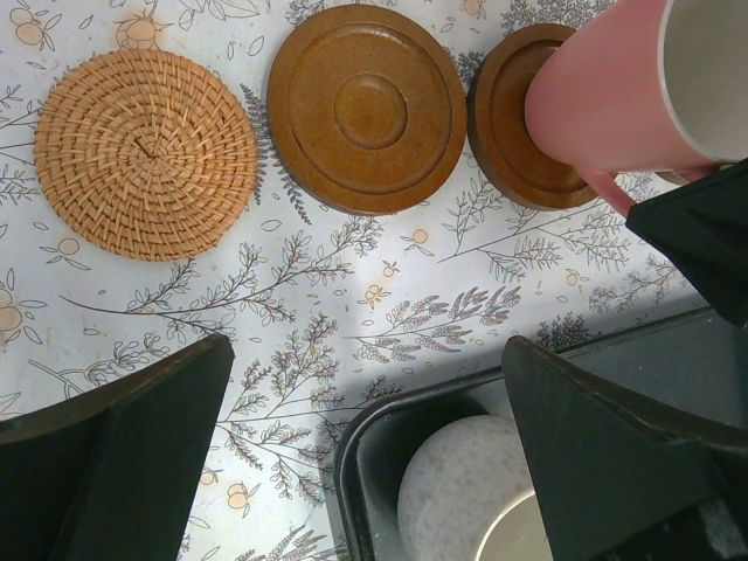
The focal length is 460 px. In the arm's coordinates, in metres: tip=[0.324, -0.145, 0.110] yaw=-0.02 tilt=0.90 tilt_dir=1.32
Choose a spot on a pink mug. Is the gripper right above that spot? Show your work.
Pink mug: at (643, 92)
Spot straight below the gripper: (315, 319)
Error right in the picture ≈ 0.112 m
Error up in the picture ≈ 0.095 m
Picture right, in the arm's axes = (cos(yaw), sin(yaw)) = (cos(-0.02), sin(-0.02)) = (1.000, -0.020)
Picture up, in the arm's axes = (-sin(yaw), cos(yaw)) = (0.020, 1.000)
Move = error right × picture right + error up × picture up = 0.112 × (1.000, -0.020) + 0.095 × (0.020, 1.000) = (0.114, 0.093) m
New position = tip + move = (0.324, -0.145) + (0.114, 0.093) = (0.438, -0.052) m
Length of the move = √(0.114² + 0.093²) = 0.147 m
Lined up (within 0.02 m)? 0.147 ≥ 0.02, so no
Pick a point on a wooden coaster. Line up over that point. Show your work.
Wooden coaster: at (367, 117)
Spot straight below the gripper: (315, 319)
Error right in the picture ≈ 0.026 m
Error up in the picture ≈ 0.109 m
Picture right, in the arm's axes = (cos(yaw), sin(yaw)) = (cos(-0.02), sin(-0.02)) = (1.000, -0.020)
Picture up, in the arm's axes = (-sin(yaw), cos(yaw)) = (0.020, 1.000)
Move = error right × picture right + error up × picture up = 0.026 × (1.000, -0.020) + 0.109 × (0.020, 1.000) = (0.028, 0.108) m
New position = tip + move = (0.324, -0.145) + (0.028, 0.108) = (0.352, -0.037) m
Length of the move = √(0.028² + 0.108²) = 0.112 m
Lined up already (within 0.02 m)? 0.112 ≥ 0.02, so no
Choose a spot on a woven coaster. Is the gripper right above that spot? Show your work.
Woven coaster: at (146, 146)
Spot straight below the gripper: (315, 319)
Error right in the picture ≈ -0.083 m
Error up in the picture ≈ 0.083 m
Picture right, in the arm's axes = (cos(yaw), sin(yaw)) = (cos(-0.02), sin(-0.02)) = (1.000, -0.020)
Picture up, in the arm's axes = (-sin(yaw), cos(yaw)) = (0.020, 1.000)
Move = error right × picture right + error up × picture up = -0.083 × (1.000, -0.020) + 0.083 × (0.020, 1.000) = (-0.081, 0.085) m
New position = tip + move = (0.324, -0.145) + (-0.081, 0.085) = (0.243, -0.060) m
Length of the move = √((-0.081)² + 0.085²) = 0.117 m
Lined up (within 0.02 m)? 0.117 ≥ 0.02, so no
